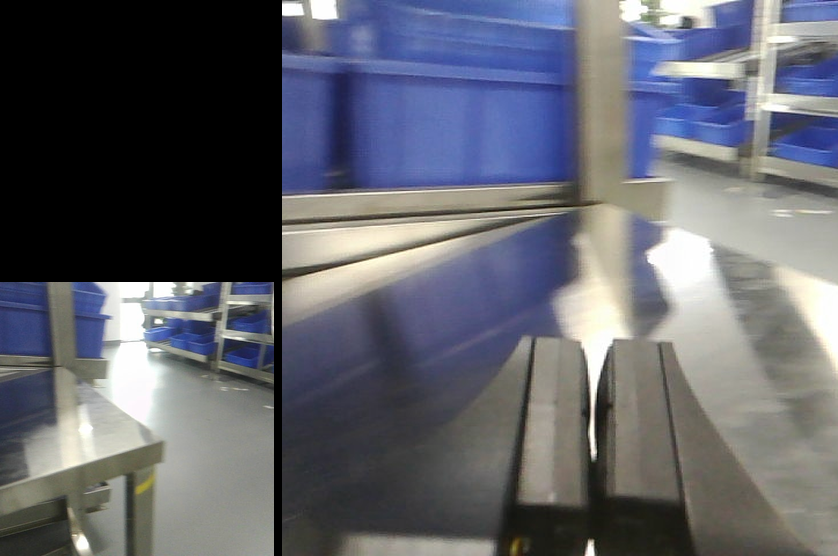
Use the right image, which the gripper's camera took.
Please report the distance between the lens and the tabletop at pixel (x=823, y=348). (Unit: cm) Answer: The tabletop at pixel (x=823, y=348) sits about 40.9 centimetres away.
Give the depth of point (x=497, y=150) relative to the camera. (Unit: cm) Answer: Depth: 74.5 centimetres.
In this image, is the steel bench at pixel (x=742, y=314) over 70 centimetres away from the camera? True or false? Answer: false
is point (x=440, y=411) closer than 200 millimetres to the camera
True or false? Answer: false
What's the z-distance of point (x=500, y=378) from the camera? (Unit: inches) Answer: I'd estimate 4.0 inches.
